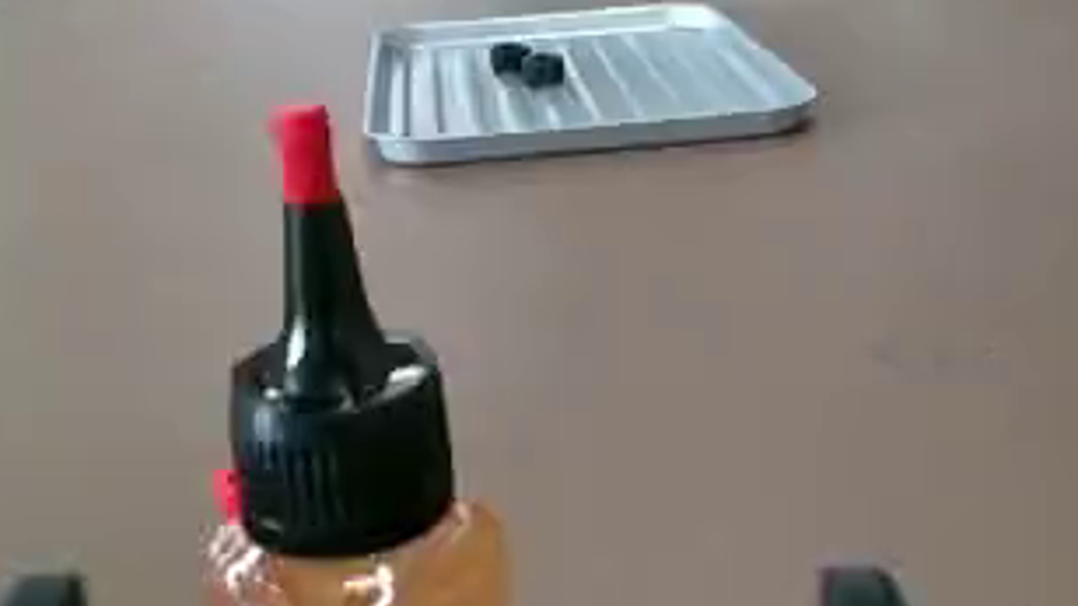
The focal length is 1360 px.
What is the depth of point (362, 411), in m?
0.13
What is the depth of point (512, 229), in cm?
48.5
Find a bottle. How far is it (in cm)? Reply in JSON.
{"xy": [362, 586], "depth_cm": 13.2}
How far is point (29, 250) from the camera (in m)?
0.50
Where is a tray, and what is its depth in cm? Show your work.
Location: (656, 71)
Opposite edges: (366, 99), (785, 64)
Apparent size = sqrt((785 - 366)^2 + (99 - 64)^2) = 420 px
Real size: about 20.2 cm
Depth = focal length * real size / apparent size = 1360 * 20.2 / 420 = 65.4 cm
